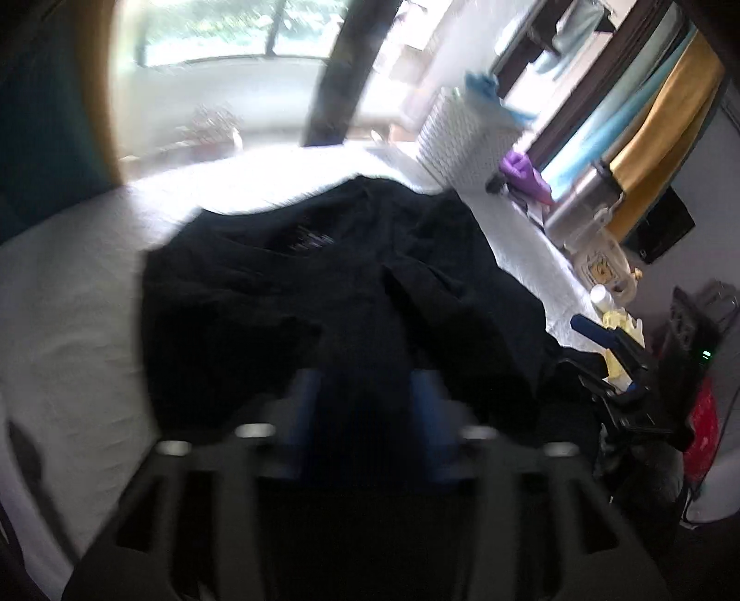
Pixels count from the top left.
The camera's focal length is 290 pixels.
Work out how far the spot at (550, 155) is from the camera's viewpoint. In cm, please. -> Maybe 77.9cm.
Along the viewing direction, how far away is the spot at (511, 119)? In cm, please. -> Maybe 25.0cm.
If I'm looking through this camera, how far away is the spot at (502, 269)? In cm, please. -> It's roughly 27.6cm from the lens.
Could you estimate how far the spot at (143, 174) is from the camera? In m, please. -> Maybe 0.234m.
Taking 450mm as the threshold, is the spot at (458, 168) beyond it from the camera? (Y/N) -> N
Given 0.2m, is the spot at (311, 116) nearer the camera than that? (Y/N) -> N
